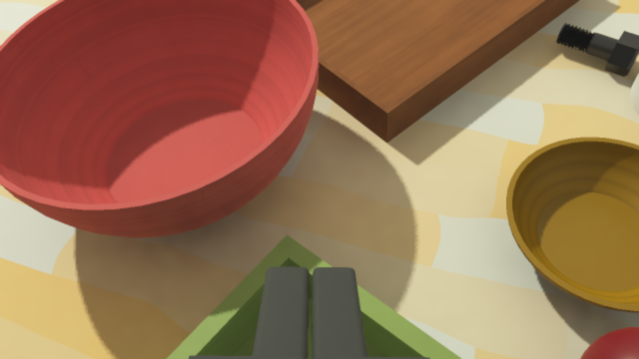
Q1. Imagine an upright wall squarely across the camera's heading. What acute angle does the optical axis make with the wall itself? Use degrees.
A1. 37

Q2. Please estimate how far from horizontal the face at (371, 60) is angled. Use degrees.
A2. 0

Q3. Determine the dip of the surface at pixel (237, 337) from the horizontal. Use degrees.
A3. 90

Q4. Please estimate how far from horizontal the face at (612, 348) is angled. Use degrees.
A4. 50

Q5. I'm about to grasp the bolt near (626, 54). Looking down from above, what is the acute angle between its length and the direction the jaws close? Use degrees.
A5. 36

